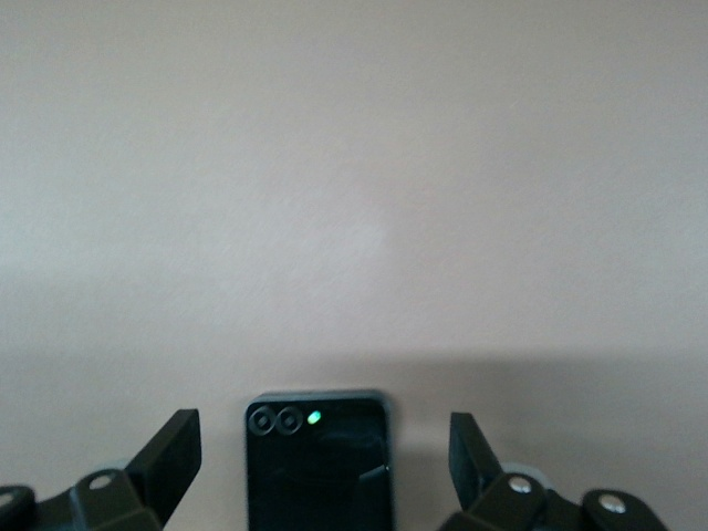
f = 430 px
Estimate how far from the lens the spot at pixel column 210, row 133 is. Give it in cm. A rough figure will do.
24 cm.

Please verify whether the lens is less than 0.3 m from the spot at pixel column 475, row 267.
Yes.

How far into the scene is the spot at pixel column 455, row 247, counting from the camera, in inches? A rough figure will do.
9 in.

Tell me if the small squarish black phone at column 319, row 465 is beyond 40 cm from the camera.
No.

